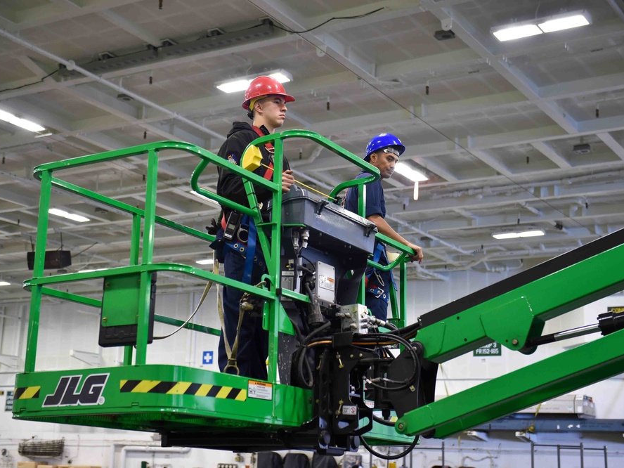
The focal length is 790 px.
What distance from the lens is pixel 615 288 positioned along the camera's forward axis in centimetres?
449

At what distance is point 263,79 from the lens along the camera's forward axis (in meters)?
6.17

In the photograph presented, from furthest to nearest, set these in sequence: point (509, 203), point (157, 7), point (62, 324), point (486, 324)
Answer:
point (62, 324), point (509, 203), point (157, 7), point (486, 324)

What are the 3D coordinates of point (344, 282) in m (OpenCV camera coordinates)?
(0.25, 0.37, 6.12)

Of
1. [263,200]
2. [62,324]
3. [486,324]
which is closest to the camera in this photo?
[486,324]

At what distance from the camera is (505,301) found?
15.5 ft

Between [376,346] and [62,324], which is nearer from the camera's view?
[376,346]

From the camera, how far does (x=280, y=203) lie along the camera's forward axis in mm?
5276

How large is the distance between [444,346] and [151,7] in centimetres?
902

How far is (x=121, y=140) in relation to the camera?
56.8 ft

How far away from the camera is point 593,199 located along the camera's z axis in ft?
66.9

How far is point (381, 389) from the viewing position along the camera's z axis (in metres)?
5.18

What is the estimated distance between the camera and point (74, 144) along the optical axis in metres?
17.3

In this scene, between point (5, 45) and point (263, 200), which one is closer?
point (263, 200)

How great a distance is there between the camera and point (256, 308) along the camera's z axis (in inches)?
213

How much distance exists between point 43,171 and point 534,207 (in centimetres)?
1736

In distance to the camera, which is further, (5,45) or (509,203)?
(509,203)

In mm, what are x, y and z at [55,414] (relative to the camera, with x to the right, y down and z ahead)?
(-1543, 1087, 4744)

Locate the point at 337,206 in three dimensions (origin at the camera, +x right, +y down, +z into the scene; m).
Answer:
(0.19, -0.20, 5.73)

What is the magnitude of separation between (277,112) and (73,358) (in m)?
28.9

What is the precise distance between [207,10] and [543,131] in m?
7.48

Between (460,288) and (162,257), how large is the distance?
10.2m

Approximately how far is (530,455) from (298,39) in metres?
15.6
